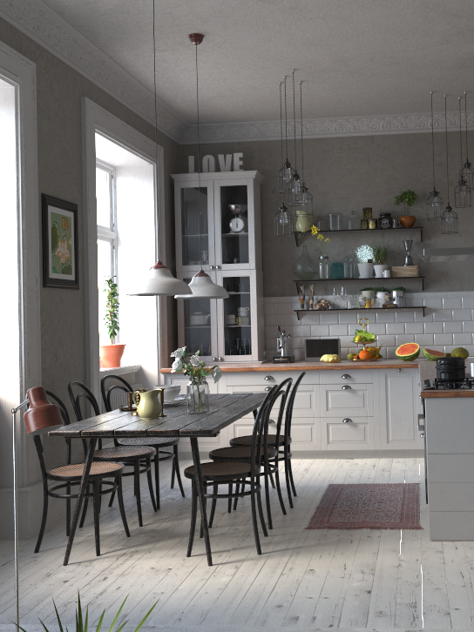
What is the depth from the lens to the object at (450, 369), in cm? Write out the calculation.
Edges: (436, 369), (465, 369)
Physical size across the line of sight ≈ 17.5 cm
Size in pixels = 465 - 436 = 29 px
Focal length ≈ 770 px
Distance = focal length × physical size / size in pixels = 770 × 17.5 / 29 = 464.7 cm
